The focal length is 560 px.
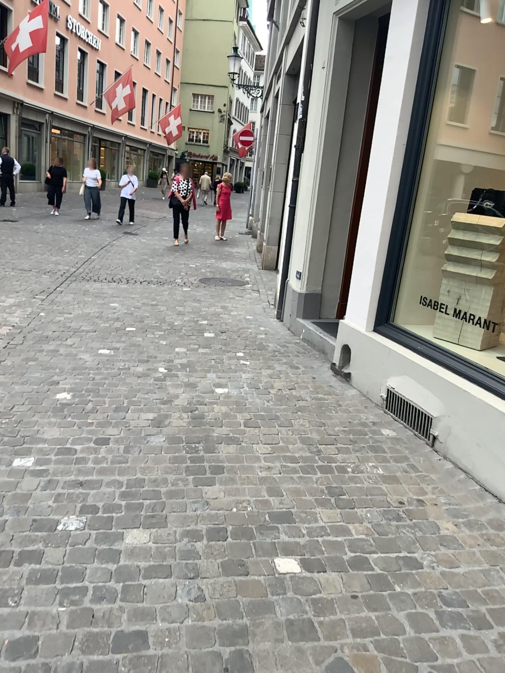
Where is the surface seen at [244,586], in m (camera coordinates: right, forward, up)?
(-0.02, 1.95, -0.89)

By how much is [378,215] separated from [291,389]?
4.33 feet

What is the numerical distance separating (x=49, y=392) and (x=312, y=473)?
69.4 inches

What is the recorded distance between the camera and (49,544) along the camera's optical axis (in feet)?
6.86

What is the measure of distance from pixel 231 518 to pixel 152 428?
3.12 ft

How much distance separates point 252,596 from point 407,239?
2678mm

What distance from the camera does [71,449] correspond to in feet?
9.23

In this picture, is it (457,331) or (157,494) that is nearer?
(157,494)

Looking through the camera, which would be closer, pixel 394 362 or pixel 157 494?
pixel 157 494

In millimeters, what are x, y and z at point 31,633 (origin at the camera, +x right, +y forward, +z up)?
(-658, 1677, -911)

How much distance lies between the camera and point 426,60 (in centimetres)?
353

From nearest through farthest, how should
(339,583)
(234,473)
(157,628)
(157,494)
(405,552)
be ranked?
1. (157,628)
2. (339,583)
3. (405,552)
4. (157,494)
5. (234,473)

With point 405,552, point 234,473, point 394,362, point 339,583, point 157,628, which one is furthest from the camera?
point 394,362

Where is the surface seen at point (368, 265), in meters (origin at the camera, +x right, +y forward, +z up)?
(0.81, 3.87, 0.44)

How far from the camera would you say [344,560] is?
213cm

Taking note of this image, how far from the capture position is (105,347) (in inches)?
177

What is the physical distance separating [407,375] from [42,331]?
10.0ft

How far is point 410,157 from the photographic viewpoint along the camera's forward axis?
3668 mm

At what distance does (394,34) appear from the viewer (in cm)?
360

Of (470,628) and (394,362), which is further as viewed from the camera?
(394,362)

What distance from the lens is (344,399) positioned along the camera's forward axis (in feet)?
12.4

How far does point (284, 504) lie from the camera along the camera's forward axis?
8.10ft

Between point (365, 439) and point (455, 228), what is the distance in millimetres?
1430
